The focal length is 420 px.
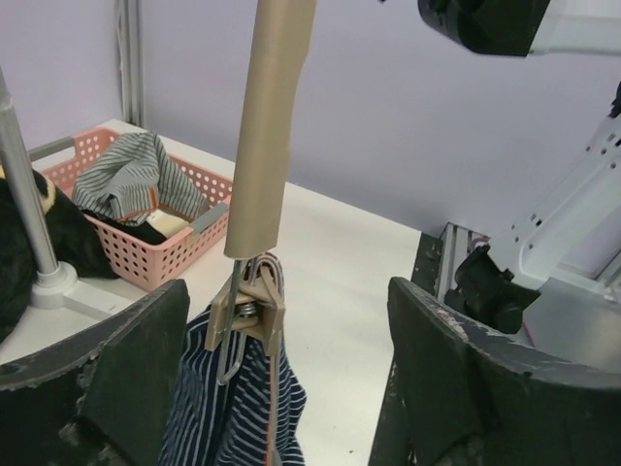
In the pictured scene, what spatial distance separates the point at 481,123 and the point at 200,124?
0.572 m

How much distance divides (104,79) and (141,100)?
0.091 meters

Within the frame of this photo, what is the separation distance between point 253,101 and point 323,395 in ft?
1.406

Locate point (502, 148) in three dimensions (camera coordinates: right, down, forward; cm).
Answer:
(33.5, -14.9, 74.6)

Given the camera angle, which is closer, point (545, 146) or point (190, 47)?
point (545, 146)

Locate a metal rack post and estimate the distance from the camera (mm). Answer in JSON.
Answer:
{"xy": [1, 136], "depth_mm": 360}

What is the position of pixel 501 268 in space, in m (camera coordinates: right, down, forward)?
(0.219, 0.041, 0.490)

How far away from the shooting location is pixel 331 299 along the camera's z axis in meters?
0.611

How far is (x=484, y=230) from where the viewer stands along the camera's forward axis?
835 millimetres

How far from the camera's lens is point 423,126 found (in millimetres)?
769

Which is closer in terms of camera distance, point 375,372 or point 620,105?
point 620,105

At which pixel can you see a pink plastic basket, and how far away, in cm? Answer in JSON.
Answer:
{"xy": [167, 254], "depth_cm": 51.3}

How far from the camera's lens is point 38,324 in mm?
471

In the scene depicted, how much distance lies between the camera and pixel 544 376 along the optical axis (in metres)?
0.066

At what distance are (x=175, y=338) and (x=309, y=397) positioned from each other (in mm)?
389

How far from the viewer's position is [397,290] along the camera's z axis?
13.6 centimetres

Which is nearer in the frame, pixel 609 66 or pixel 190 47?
pixel 609 66

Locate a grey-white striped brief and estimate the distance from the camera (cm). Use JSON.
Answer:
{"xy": [129, 175], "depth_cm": 54.4}

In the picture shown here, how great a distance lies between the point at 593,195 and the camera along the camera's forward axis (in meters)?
0.428

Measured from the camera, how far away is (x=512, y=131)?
72.7cm
